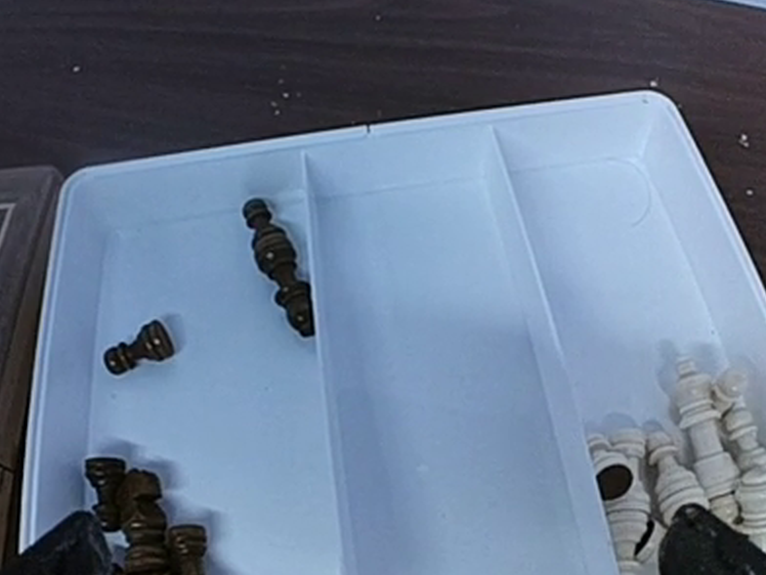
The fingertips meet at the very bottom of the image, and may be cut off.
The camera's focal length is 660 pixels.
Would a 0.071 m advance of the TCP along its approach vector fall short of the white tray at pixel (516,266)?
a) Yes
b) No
a
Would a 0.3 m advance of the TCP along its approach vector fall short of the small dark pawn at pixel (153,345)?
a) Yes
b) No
b
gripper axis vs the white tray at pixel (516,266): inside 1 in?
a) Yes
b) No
b
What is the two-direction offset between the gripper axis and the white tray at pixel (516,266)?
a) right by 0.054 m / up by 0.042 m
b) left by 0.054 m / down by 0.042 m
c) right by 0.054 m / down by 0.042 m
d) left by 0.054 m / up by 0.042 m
c
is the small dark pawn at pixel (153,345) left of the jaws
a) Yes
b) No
a
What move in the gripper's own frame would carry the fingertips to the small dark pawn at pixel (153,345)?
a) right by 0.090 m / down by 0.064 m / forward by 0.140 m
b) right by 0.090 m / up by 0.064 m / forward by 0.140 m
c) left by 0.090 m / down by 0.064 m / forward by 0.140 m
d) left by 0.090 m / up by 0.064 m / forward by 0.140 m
c
